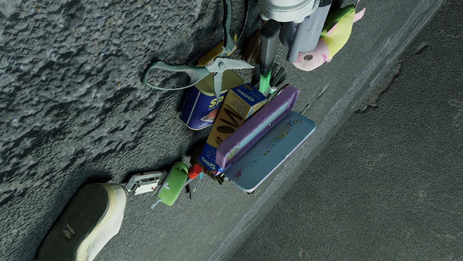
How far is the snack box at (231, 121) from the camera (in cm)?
66.7
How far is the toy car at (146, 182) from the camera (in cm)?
69.7
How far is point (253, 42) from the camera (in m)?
0.626
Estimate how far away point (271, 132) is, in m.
0.585
